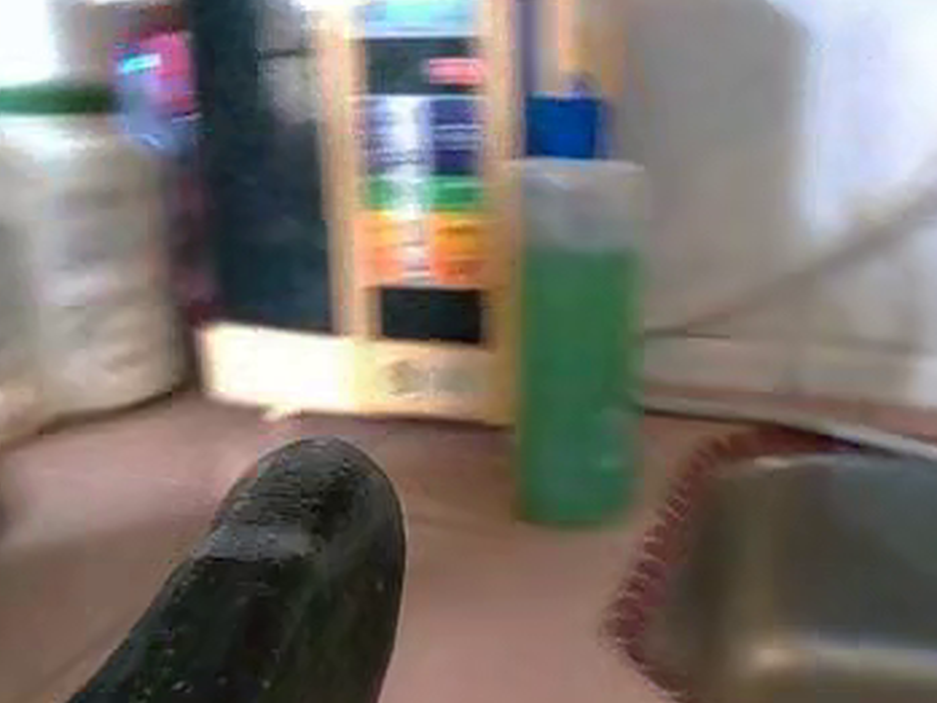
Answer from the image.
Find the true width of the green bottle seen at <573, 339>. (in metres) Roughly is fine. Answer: 0.05
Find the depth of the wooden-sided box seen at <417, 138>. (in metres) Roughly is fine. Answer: 0.55
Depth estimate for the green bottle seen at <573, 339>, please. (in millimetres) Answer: 487
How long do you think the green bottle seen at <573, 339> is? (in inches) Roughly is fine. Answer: 8
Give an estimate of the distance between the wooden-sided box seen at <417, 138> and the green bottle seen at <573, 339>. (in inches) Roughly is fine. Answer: 6
